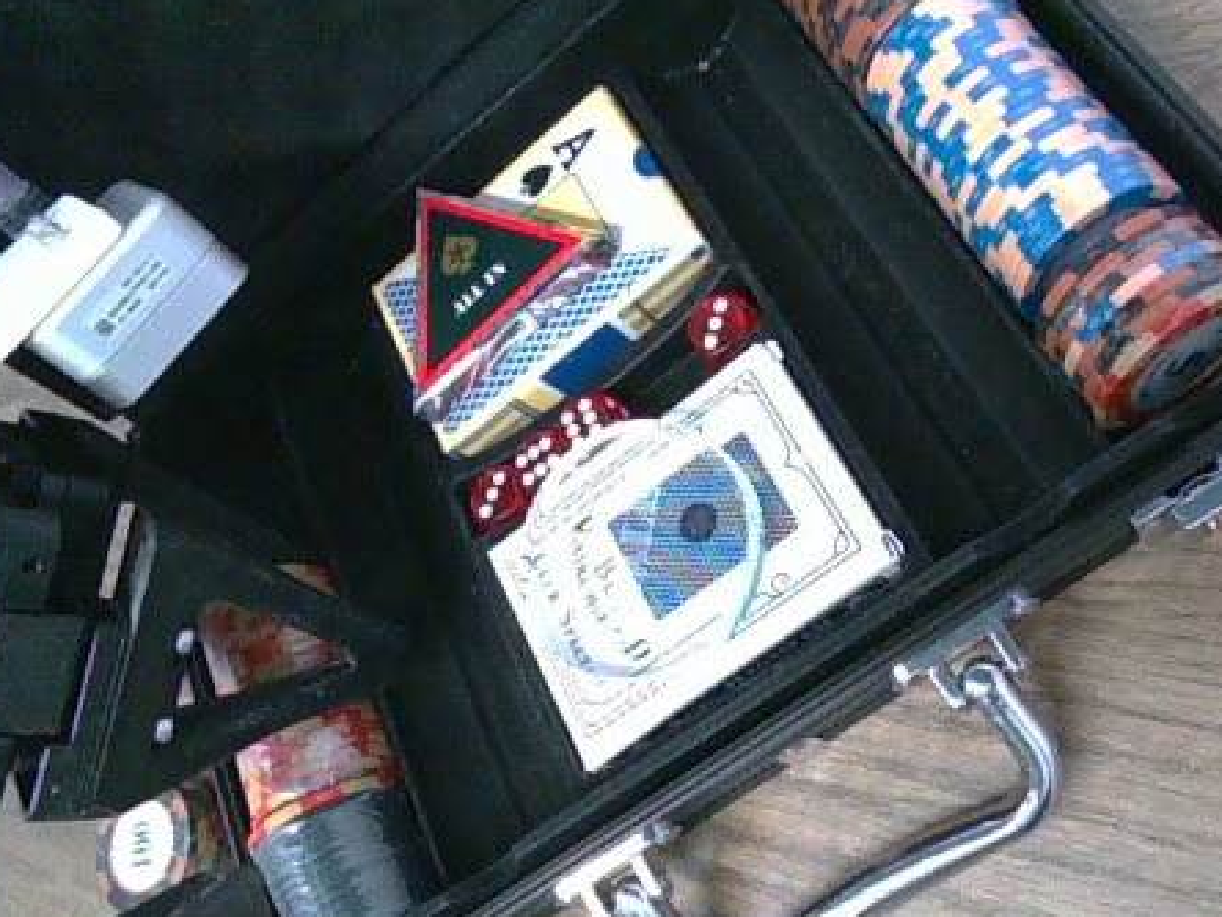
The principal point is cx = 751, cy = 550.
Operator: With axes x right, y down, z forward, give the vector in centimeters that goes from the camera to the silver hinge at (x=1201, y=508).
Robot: (8.6, -0.8, 20.6)
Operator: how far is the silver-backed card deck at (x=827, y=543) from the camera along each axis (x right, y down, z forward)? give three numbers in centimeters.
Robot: (1.7, -0.2, 23.8)
